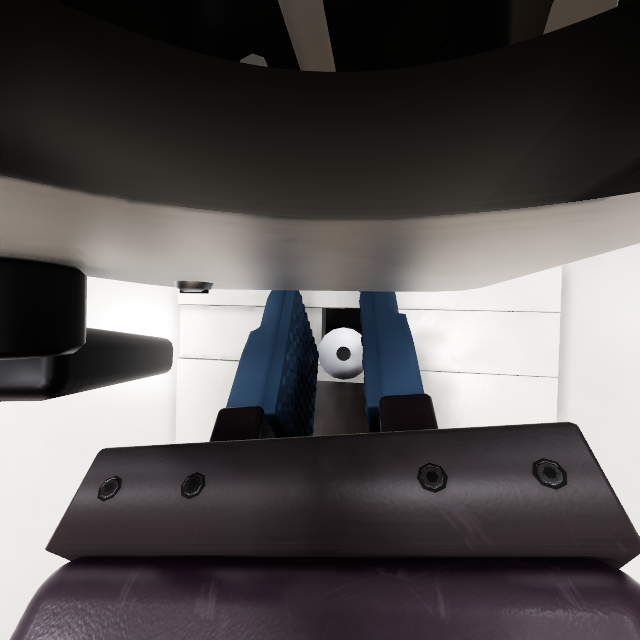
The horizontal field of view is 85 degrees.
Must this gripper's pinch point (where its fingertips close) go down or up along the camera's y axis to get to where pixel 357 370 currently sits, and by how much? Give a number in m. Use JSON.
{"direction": "down", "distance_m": 0.021}

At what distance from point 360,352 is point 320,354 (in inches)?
0.64

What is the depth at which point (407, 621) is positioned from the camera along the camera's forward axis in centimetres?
4.5

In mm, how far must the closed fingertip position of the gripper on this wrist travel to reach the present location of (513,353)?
83

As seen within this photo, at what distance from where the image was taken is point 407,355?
86 millimetres

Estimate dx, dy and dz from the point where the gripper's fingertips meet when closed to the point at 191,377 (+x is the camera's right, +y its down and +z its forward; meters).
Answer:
(-0.073, 0.030, 0.048)

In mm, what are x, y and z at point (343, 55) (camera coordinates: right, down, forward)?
(6, -68, 89)

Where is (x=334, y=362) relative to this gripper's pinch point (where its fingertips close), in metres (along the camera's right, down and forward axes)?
(-0.001, 0.017, 0.009)

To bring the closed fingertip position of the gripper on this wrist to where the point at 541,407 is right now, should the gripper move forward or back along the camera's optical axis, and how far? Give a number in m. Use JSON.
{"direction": "forward", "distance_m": 0.019}

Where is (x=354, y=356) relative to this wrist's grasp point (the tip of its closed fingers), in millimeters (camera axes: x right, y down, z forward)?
(7, 15, 8)

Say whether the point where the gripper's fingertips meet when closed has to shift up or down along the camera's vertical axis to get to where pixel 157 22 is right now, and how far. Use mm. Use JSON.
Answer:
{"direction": "up", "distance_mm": 73}

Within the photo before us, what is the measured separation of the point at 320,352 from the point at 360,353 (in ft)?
0.053

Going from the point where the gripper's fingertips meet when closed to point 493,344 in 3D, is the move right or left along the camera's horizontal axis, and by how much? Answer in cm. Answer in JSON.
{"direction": "right", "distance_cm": 7.0}

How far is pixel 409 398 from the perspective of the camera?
2.97 inches

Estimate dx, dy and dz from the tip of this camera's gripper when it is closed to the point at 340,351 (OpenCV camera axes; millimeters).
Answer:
(2, 13, 10)

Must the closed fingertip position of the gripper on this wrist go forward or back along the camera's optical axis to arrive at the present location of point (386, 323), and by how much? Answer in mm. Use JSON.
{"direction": "back", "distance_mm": 35}

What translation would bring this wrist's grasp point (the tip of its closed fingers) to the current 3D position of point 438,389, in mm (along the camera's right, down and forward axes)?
(48, 32, 27)

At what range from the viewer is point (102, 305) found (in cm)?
20.5

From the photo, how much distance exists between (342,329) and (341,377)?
0.064ft

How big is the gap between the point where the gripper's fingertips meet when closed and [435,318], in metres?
0.053
